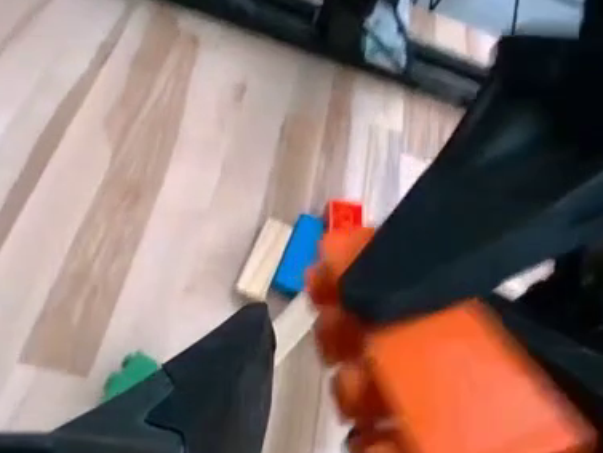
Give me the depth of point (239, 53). 57.9cm
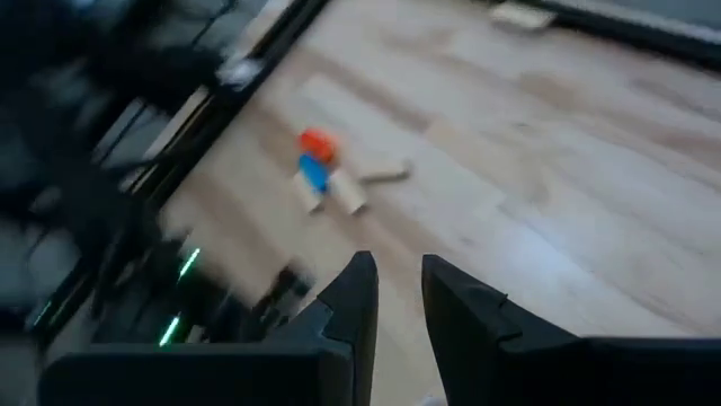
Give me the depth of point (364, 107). 59.4cm
